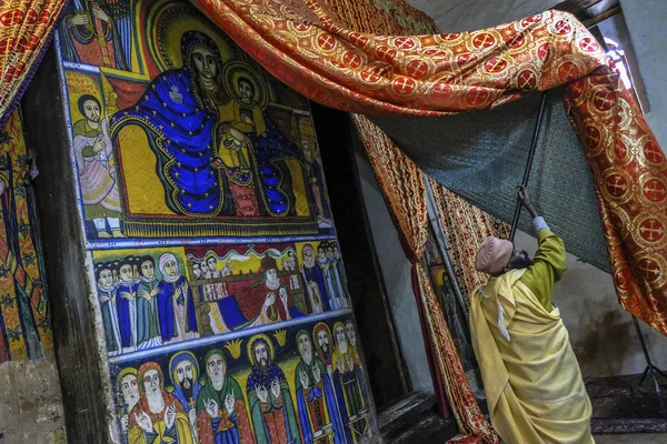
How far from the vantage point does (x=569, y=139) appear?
2.42 meters

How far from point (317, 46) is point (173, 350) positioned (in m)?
1.68

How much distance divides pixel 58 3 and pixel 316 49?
121 centimetres

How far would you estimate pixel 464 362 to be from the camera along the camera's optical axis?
4652 mm

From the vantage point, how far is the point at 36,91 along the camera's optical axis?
2543 mm

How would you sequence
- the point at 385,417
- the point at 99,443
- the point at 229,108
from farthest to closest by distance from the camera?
the point at 385,417
the point at 229,108
the point at 99,443

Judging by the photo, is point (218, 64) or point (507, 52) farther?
point (218, 64)

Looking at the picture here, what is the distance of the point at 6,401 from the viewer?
2240 mm

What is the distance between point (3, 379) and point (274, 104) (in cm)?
227

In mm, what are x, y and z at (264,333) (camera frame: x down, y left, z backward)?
(651, 405, -2869)

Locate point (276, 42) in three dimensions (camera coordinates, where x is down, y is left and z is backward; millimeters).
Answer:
(-900, 287, -2467)

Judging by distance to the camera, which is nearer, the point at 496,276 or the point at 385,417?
the point at 496,276

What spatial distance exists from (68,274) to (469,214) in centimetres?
360

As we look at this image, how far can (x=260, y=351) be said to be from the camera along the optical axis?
9.25 feet

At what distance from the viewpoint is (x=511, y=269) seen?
2.48 metres

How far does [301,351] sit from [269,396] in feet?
1.19

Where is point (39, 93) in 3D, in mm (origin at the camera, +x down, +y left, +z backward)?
(-657, 1504, -2518)

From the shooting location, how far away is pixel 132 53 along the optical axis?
275cm

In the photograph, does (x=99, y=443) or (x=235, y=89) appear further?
(x=235, y=89)

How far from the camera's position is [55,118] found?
2412 mm

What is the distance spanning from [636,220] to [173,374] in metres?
2.27

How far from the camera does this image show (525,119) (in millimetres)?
2492

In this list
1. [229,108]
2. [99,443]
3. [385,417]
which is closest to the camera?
[99,443]
